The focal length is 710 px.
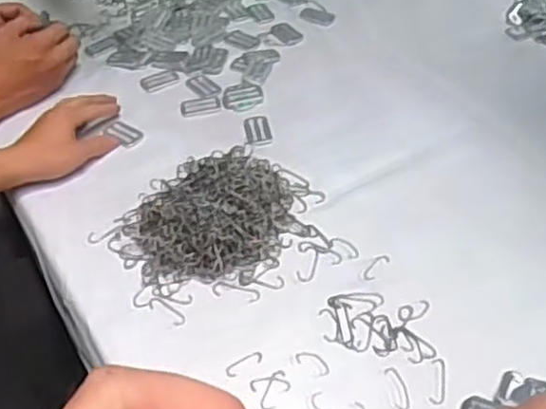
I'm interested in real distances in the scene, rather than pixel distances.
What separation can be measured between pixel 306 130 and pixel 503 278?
10.94 inches

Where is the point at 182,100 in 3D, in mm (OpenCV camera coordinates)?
(-112, -129, 877)

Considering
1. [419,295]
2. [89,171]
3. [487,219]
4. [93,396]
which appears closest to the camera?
[93,396]

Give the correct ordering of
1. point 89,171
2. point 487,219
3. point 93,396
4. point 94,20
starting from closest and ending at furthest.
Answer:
point 93,396 < point 487,219 < point 89,171 < point 94,20

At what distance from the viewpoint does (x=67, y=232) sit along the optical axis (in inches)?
28.73

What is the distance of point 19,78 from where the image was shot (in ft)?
2.770

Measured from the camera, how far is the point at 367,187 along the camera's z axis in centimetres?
74.9

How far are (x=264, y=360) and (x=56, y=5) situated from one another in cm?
72.7

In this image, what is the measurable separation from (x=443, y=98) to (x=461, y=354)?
347mm

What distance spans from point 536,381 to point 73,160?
51.8 cm

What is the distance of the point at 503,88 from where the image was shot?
0.850 meters

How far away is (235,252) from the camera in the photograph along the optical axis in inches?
26.61

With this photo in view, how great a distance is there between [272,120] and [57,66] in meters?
0.279

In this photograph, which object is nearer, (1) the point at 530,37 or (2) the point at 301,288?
(2) the point at 301,288

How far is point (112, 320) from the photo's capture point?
64.6 centimetres

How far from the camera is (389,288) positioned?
2.168 feet

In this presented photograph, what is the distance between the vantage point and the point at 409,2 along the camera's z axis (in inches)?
40.34

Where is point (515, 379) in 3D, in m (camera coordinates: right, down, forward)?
(0.196, 0.142, 0.589)

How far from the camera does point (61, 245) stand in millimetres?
717

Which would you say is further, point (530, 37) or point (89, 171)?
point (530, 37)

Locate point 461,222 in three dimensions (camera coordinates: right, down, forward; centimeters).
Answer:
(18.7, 1.8, 72.0)

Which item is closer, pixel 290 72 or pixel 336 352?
pixel 336 352

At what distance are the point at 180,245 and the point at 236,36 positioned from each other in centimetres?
40.1
